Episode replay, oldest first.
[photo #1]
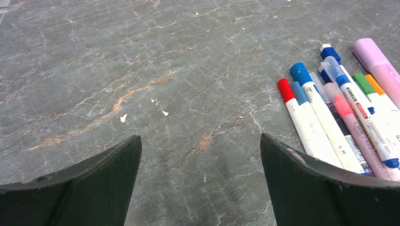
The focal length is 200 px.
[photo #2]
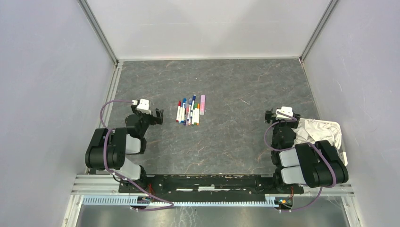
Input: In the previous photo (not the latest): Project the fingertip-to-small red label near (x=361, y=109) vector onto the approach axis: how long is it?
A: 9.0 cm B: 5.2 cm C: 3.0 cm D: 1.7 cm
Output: B
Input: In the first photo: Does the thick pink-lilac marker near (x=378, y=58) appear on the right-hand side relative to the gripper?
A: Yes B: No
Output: A
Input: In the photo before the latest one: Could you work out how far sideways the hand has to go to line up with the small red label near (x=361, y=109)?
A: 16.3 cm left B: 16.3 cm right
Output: B
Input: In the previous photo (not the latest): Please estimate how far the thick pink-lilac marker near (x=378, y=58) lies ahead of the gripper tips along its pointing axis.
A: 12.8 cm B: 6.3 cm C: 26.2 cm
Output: A
